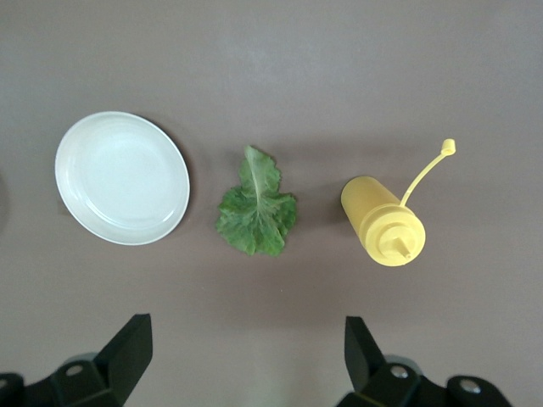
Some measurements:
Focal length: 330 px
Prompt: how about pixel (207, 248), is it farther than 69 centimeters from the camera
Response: no

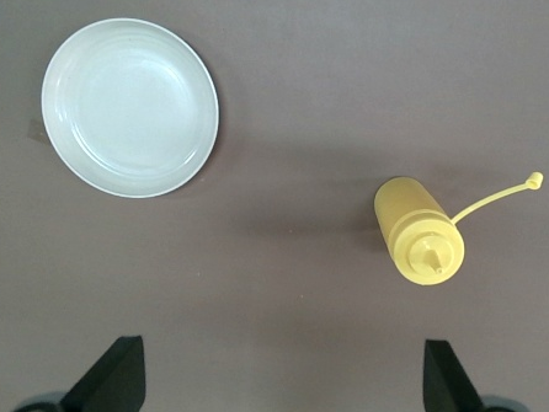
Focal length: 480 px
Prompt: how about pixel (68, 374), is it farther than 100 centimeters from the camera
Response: no

